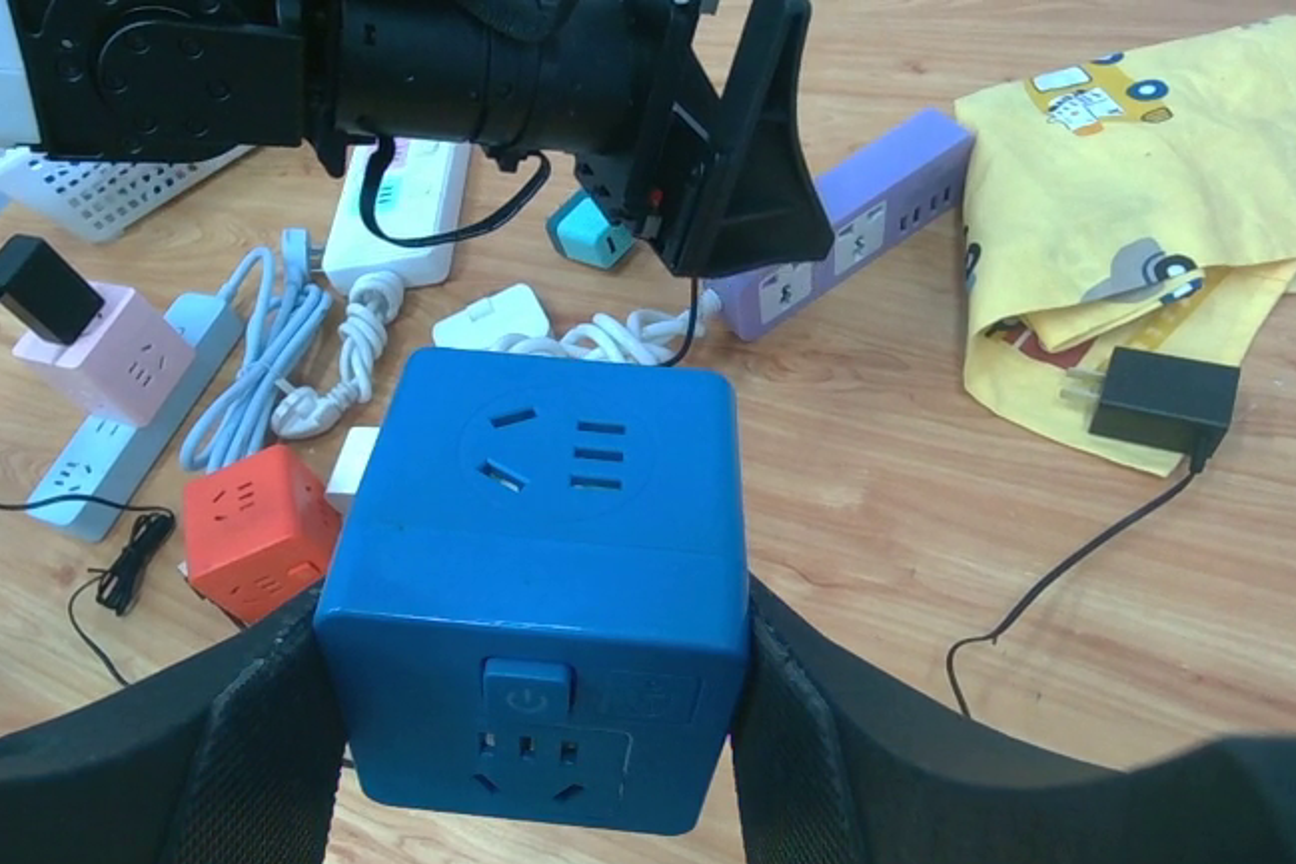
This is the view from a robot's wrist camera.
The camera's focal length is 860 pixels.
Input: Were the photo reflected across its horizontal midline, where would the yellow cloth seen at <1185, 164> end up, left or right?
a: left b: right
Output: b
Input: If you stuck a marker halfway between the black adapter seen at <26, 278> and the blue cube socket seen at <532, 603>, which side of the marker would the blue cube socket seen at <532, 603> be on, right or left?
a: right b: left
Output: a
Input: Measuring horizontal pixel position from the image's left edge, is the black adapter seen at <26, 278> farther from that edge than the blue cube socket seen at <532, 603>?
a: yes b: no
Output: b
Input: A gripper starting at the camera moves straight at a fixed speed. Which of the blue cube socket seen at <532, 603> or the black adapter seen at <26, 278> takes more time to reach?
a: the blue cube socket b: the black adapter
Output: b
